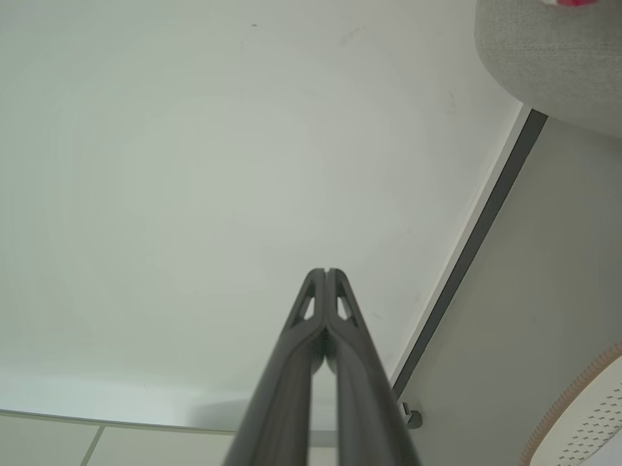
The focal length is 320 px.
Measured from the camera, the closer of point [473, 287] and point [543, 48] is point [543, 48].
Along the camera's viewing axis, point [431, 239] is 76.2 cm out.
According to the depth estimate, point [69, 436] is 80.1 cm from the camera.
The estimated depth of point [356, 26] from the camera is 55.9 cm.
